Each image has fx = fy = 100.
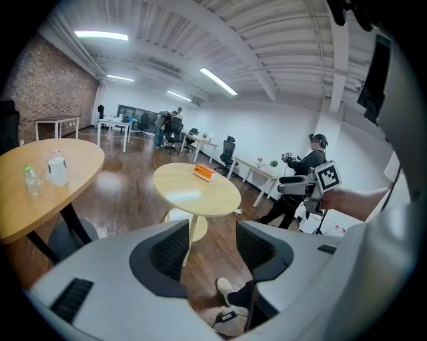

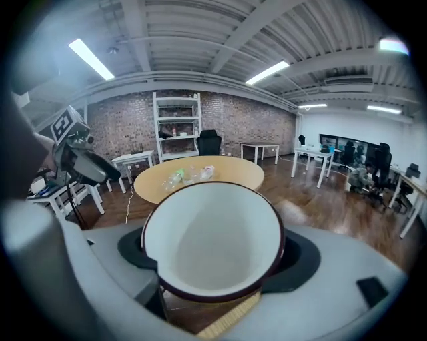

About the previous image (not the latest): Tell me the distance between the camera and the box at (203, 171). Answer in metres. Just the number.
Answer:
0.70
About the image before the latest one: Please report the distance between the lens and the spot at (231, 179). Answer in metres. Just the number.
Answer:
3.02
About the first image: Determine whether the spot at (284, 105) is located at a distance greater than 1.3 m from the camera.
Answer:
Yes.
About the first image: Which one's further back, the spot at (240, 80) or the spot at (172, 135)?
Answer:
spot at (172, 135)
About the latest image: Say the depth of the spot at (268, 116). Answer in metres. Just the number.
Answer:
3.65
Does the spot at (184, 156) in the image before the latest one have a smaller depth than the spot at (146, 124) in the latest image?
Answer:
No.
